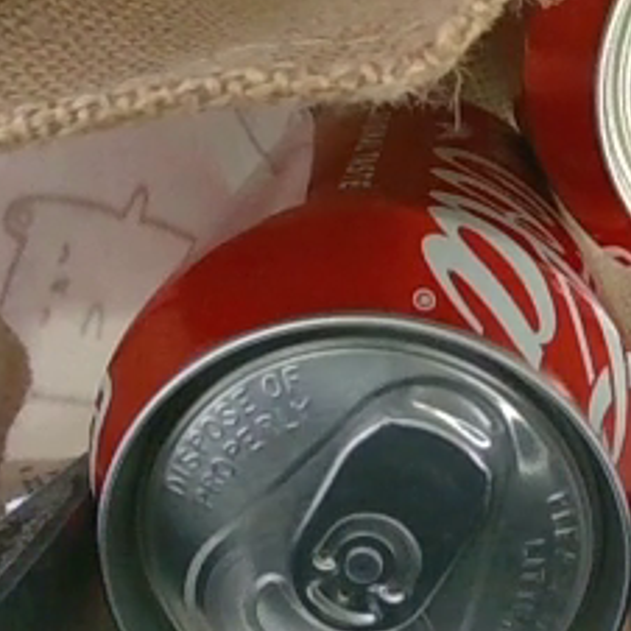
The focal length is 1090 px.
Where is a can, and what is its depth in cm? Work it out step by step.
Location: (383, 453)
Edge pixels: (107, 586), (613, 326)
Size in pixels = sqrt((613 - 107)**2 + (586 - 326)**2) = 569 px
Actual size ~ 5.8 cm
Depth = focal length * actual size / size in pixels = 1090 * 5.8 / 569 = 11.1 cm
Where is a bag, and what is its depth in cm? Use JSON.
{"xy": [18, 127], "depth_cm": 9.6}
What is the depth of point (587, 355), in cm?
11.0
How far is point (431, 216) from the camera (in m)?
0.111
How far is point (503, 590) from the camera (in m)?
0.110
